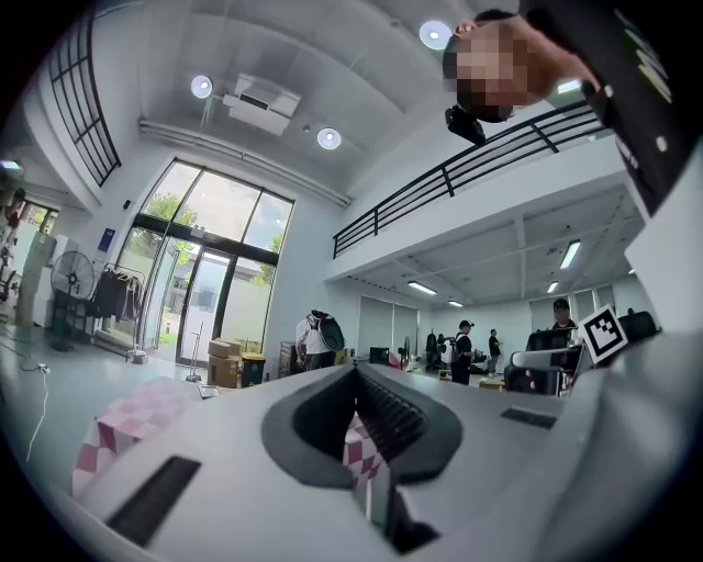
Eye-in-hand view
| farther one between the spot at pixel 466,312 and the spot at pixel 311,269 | spot at pixel 466,312 |
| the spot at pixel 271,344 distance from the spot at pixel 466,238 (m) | 4.0 |
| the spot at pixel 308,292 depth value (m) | 3.8 |
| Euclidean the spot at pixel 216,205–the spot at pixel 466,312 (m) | 8.6 |
